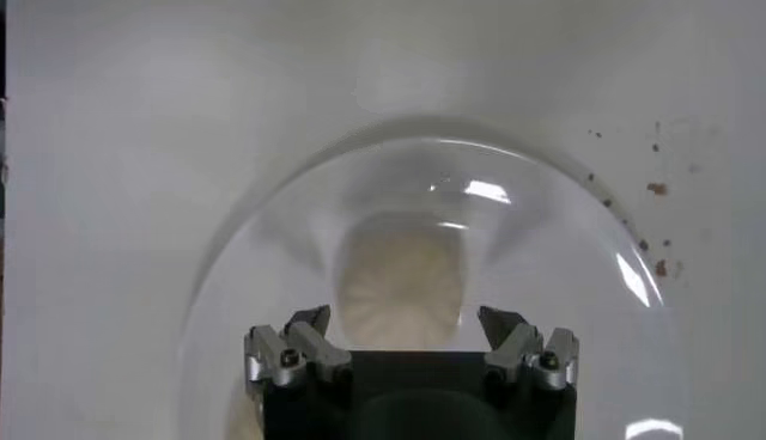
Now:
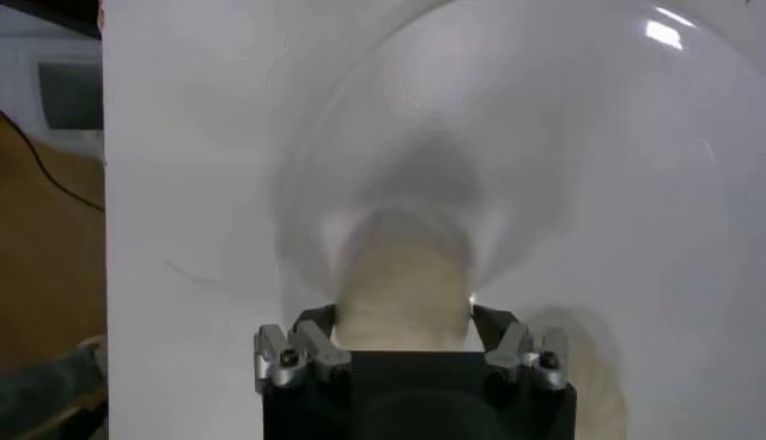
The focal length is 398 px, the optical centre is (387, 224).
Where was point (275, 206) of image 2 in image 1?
[179, 341]
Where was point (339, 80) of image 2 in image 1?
[238, 218]
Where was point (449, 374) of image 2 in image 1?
on the gripper
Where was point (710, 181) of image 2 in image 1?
[584, 293]
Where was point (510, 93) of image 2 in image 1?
[396, 225]
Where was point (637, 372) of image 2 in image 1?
out of view
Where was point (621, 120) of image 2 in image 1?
[500, 243]
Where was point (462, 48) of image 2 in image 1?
[347, 189]
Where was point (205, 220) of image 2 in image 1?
[107, 360]
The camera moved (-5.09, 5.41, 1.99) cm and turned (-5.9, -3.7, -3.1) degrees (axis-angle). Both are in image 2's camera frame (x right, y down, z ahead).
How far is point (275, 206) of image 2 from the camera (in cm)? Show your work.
In image 1: (179, 341)
Lens distortion: small
With the camera's turn undone = (179, 341) rotated by (5.9, 3.7, 3.1) degrees = (210, 285)
Disparity in y = 285 − 206 = 79 px
Pixels from centre = 285 − 224 = 61 px
Depth = (focal length × move down − pixels from centre × move ahead) ÷ disparity = (398 × 5.41 − 61 × 1.99) ÷ 79 = (2153.18 − 121.39) ÷ 79 = 2031.79 ÷ 79 = 25.7 cm
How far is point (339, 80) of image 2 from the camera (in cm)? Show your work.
In image 1: (238, 218)
Lens distortion: small
With the camera's turn undone = (238, 218) rotated by (5.9, 3.7, 3.1) degrees = (267, 170)
Disparity in y = 170 − 80 = 90 px
Pixels from centre = 170 − 224 = -54 px
Depth = (focal length × move down − pixels from centre × move ahead) ÷ disparity = (398 × 5.41 − (-54) × 1.99) ÷ 90 = (2153.18 − (-107.46)) ÷ 90 = 2260.64 ÷ 90 = 25.1 cm
